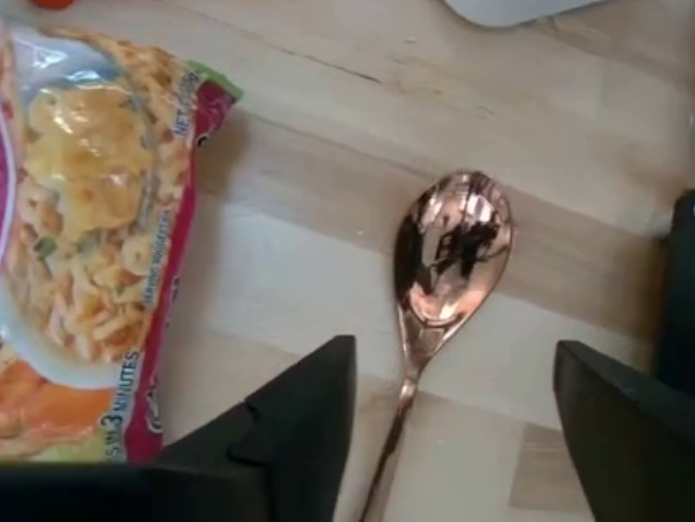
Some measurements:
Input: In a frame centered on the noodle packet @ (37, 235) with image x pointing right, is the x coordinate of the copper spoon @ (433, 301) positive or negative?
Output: Positive.
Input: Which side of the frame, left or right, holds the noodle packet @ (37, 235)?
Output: Left.
